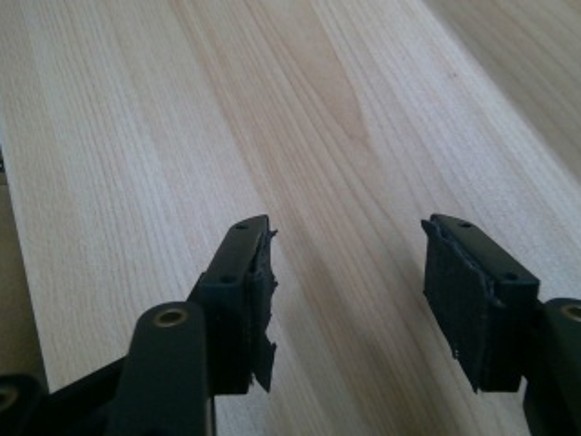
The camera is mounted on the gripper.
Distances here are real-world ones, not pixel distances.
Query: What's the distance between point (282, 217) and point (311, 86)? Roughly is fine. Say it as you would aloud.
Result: five centimetres
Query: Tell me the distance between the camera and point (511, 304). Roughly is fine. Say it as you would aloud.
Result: six centimetres
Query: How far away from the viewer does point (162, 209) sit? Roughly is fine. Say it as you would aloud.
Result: fourteen centimetres
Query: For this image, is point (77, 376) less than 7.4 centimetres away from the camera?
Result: nope
